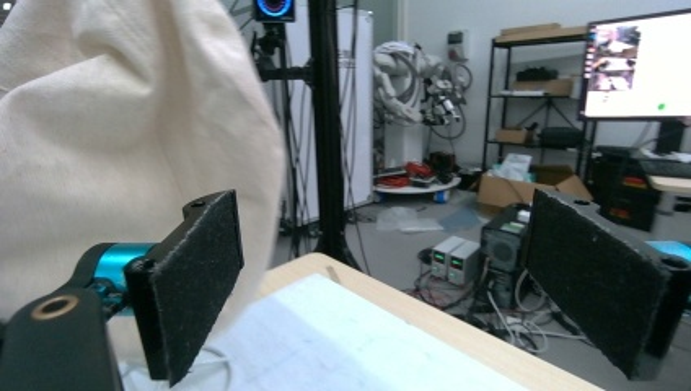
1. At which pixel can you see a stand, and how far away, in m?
column 330, row 129, 1.37 m
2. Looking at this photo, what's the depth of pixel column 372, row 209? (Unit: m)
Approximately 2.94 m.
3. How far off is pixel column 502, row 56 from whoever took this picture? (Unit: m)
The depth is 3.13 m.
